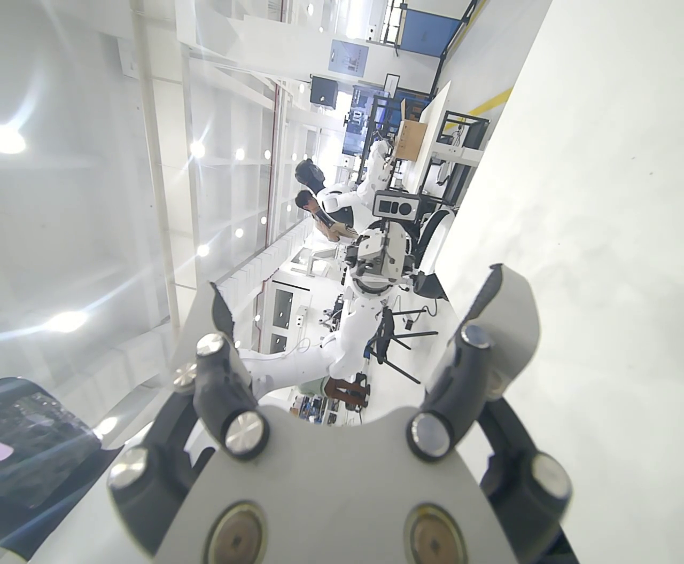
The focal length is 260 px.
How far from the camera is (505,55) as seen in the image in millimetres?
1975

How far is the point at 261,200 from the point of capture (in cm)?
555.1

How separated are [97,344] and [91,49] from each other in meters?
3.377

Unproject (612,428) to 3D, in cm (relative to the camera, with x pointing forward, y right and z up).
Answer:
(18.5, 20.5, -12.3)

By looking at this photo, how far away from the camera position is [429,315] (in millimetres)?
2598

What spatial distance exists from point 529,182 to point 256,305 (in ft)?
19.945

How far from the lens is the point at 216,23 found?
10.440ft

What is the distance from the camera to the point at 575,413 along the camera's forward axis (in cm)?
21.5

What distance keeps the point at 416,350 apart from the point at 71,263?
396.6 centimetres

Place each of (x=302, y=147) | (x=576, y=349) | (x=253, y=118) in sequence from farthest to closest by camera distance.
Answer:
(x=302, y=147) → (x=253, y=118) → (x=576, y=349)

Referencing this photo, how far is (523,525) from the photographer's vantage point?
2.29 inches

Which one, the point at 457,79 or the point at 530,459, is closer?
the point at 530,459

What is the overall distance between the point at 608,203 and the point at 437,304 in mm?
2332

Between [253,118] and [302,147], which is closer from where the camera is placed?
[253,118]

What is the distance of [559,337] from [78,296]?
4192 mm

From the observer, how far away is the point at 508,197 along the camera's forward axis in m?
0.406

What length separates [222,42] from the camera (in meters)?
3.334

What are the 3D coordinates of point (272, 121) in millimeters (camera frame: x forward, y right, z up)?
(5158, -1592, 3183)

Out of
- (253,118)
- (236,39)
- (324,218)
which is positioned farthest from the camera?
(253,118)

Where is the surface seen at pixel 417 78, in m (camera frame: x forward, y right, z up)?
(4.448, 1.312, 3.526)

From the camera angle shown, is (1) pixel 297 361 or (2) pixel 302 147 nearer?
(1) pixel 297 361

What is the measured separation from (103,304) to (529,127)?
4.430 meters

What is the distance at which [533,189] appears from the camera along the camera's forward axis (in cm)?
35.1
